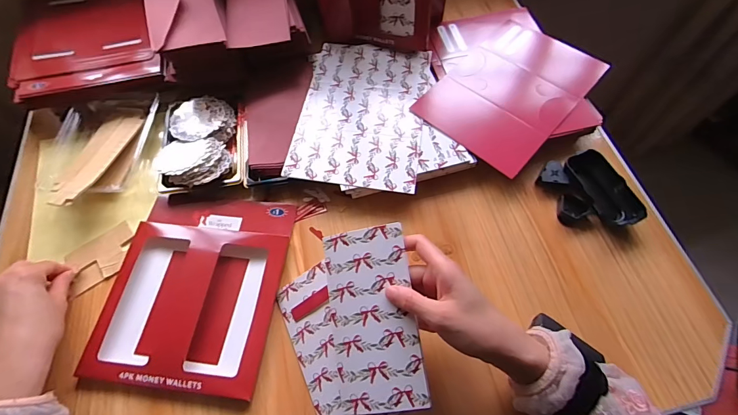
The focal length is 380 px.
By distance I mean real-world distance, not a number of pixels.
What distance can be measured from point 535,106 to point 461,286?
0.340 m

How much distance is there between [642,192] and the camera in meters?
0.494

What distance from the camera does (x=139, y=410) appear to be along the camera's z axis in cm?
39.8

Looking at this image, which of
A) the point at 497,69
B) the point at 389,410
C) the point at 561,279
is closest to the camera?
the point at 389,410

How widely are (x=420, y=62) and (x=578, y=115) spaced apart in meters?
0.241

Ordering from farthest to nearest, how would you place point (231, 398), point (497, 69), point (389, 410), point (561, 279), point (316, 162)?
1. point (497, 69)
2. point (316, 162)
3. point (561, 279)
4. point (231, 398)
5. point (389, 410)

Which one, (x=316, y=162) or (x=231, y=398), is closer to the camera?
(x=231, y=398)

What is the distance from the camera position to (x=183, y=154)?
20.21 inches

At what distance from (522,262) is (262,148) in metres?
0.374

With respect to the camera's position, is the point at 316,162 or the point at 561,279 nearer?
the point at 561,279

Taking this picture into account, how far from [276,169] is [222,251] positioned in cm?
12.7

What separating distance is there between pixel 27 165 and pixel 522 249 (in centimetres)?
70.3

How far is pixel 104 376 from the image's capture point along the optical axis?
1.319 ft

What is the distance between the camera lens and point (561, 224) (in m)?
0.484

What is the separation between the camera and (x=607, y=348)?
0.413 metres

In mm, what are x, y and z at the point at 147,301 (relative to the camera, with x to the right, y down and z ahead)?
(-263, 112, 448)

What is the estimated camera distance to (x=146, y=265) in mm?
463

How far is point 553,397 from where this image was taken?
31.5 centimetres

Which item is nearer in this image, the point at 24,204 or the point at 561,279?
the point at 561,279

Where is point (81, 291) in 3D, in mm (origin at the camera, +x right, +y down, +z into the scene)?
(-350, 102, 459)

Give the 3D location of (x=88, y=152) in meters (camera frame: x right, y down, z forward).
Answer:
(-0.394, -0.077, 0.532)

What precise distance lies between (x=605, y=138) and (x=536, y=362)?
1.255ft

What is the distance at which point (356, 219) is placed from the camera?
49.5 cm
